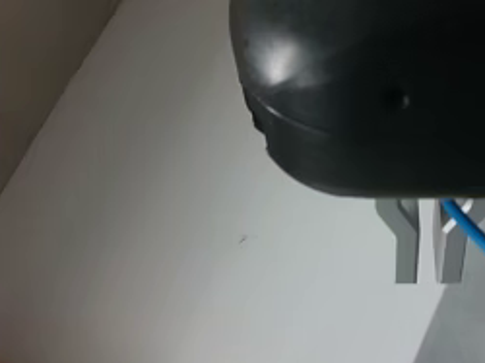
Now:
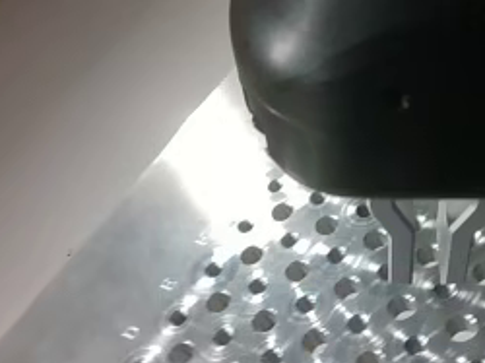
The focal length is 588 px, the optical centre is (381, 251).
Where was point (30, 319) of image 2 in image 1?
[426, 361]
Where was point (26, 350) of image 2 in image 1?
out of view
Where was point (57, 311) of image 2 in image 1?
[449, 352]
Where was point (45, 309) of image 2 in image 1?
[437, 351]
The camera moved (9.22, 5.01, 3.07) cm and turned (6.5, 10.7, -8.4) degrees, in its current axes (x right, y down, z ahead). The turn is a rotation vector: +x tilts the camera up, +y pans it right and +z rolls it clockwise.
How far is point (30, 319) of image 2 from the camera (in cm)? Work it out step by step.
In image 1: (426, 361)
Lens distortion: small
Without the rotation = (426, 361) rotated by (-6.5, -10.7, 8.4) degrees = (294, 430)
Disparity in x = 294 - 30 = 264 px
Pixels from centre = 294 - 381 = -87 px
Depth = (focal length · move right - pixels from centre · move ahead) / disparity = (588 · 9.22 - (-87) · 3.07) / 264 = (5421.36 - (-267.09)) / 264 = 5688.45 / 264 = 21.5 cm
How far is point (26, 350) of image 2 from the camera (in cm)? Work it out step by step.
In image 1: out of view, so can't triangulate
Estimated depth ≈ 20.8 cm
